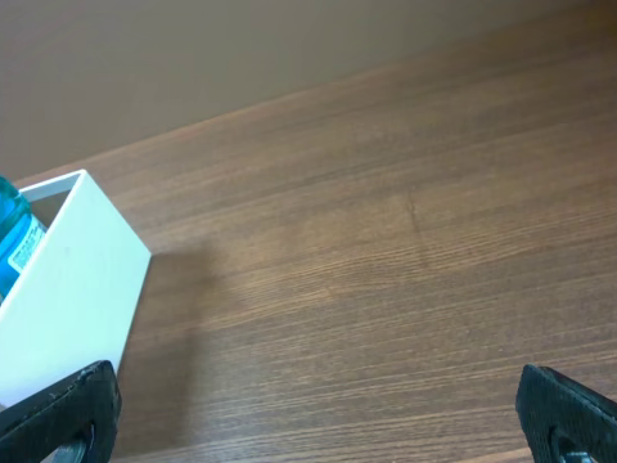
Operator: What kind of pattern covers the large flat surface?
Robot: Wood grain
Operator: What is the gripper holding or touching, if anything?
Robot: The gripper doesn't appear to be holding anything.
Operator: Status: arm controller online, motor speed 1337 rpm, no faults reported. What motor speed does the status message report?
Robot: The reported motor speed is 1337 rpm.
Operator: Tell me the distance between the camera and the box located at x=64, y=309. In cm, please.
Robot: 28 centimetres.
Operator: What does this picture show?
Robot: A mostly empty brown wood-grain surface with a white open box holding something blue at the left edge, and two black gripper fingertips in the bottom corners.
